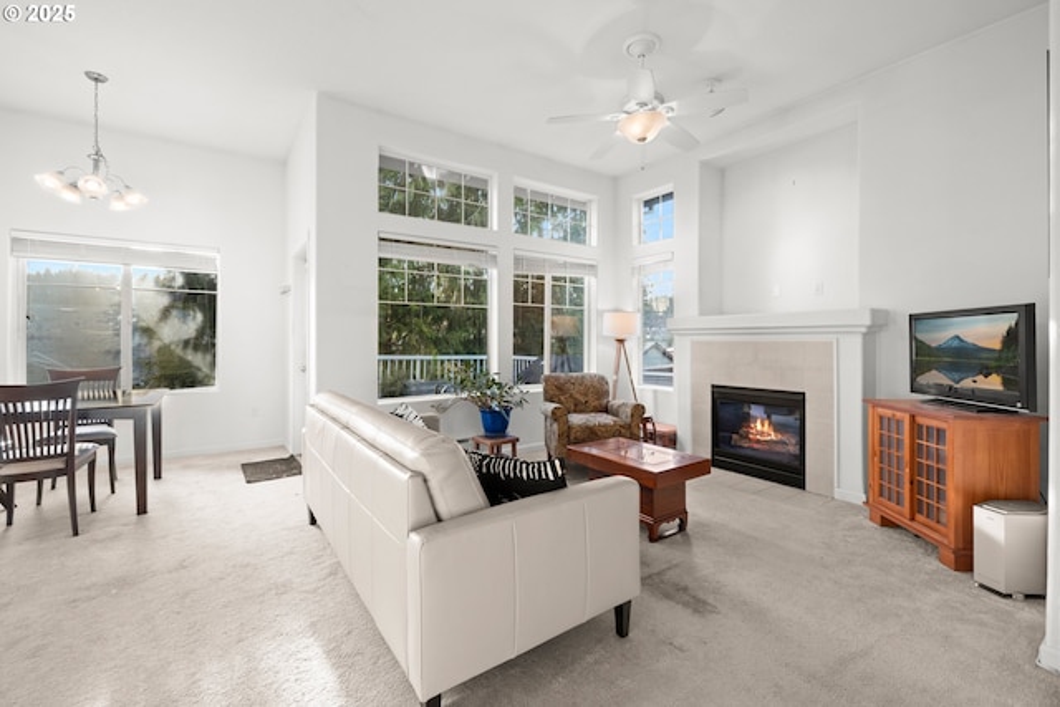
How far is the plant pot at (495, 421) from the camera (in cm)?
459.4
